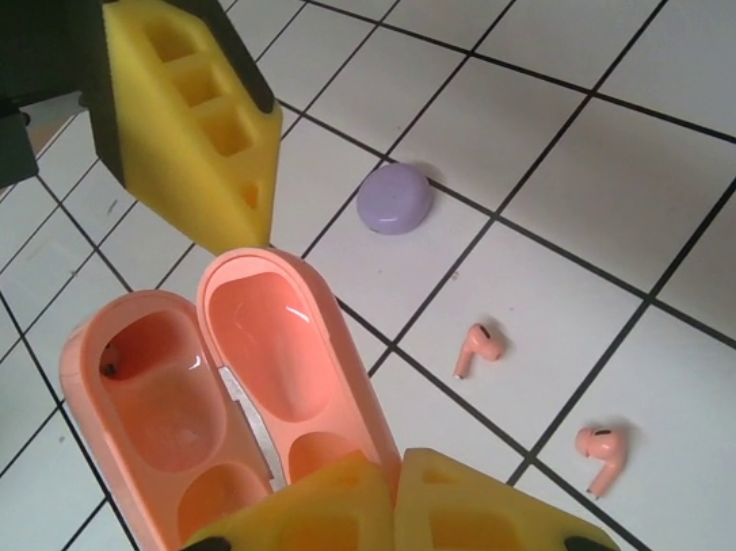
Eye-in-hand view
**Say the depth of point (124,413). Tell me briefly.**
Around 8.7 cm.

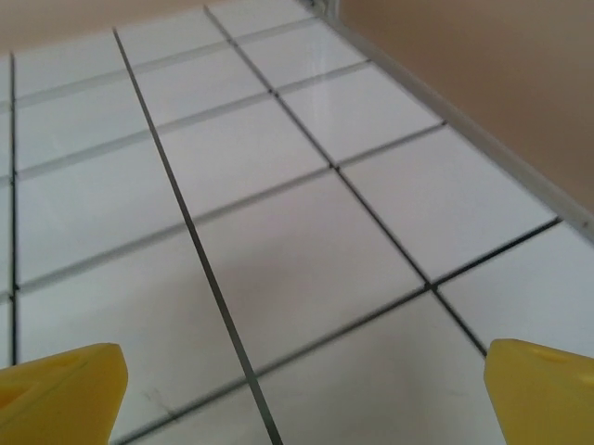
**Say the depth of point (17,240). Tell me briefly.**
Around 21.8 cm.

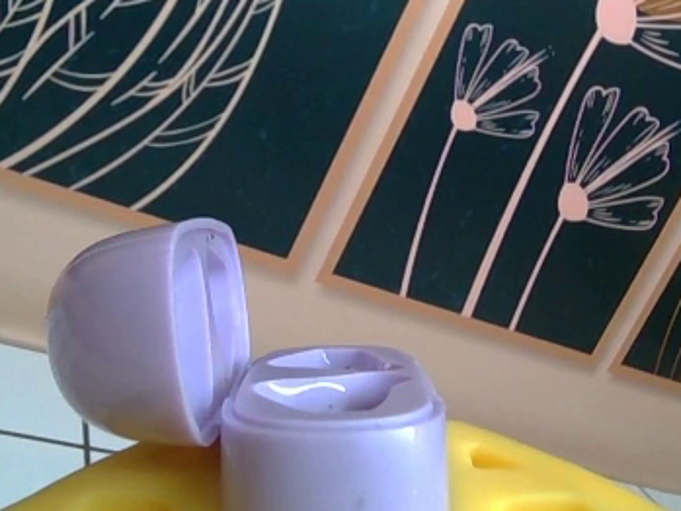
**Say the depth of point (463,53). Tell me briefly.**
Around 61.0 cm.

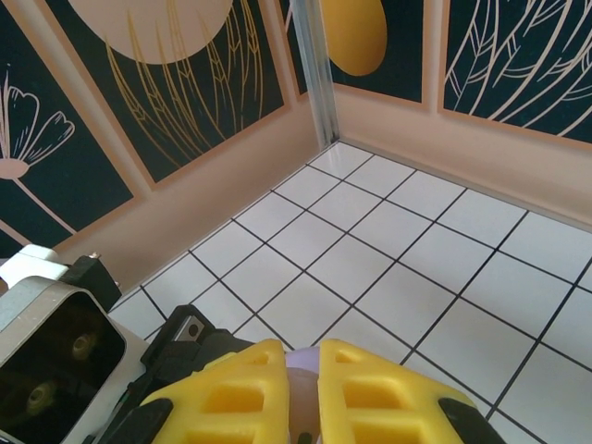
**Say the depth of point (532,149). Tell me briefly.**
Around 53.7 cm.

